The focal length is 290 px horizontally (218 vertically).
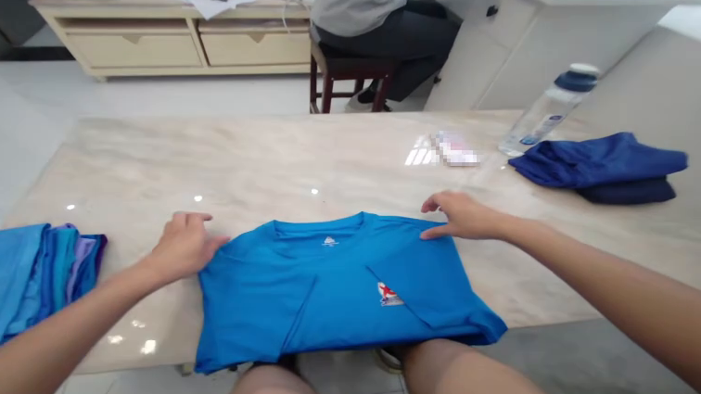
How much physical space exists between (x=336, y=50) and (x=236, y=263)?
102.1cm

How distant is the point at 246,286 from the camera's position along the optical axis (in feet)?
1.30

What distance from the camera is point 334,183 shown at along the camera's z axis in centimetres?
60.8

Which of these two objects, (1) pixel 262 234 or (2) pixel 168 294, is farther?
(1) pixel 262 234

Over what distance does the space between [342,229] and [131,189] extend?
432mm

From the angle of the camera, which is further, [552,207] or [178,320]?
[552,207]

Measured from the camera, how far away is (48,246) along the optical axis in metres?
0.35

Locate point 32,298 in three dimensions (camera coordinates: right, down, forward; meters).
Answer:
(-0.395, 0.166, 0.306)

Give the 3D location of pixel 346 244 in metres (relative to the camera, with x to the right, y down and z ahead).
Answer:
(-0.008, 0.108, 0.475)

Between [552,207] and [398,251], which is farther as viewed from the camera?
[552,207]

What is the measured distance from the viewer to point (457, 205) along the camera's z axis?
0.44m

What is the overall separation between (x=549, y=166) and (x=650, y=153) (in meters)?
0.18

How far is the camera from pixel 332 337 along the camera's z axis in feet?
1.20

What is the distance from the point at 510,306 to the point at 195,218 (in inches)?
19.78

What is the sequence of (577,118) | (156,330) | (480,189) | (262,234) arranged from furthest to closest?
(577,118) → (480,189) → (262,234) → (156,330)

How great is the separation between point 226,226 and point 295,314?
227 millimetres

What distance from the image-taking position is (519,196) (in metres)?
0.65

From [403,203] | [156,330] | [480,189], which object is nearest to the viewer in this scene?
[156,330]

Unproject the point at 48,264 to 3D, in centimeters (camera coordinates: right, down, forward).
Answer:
(-40.3, 12.0, 33.8)

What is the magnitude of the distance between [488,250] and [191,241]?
1.534 ft

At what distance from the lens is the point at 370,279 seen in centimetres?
43.3

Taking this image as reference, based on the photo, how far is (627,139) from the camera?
690mm

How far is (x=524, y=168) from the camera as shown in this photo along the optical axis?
67.7 cm
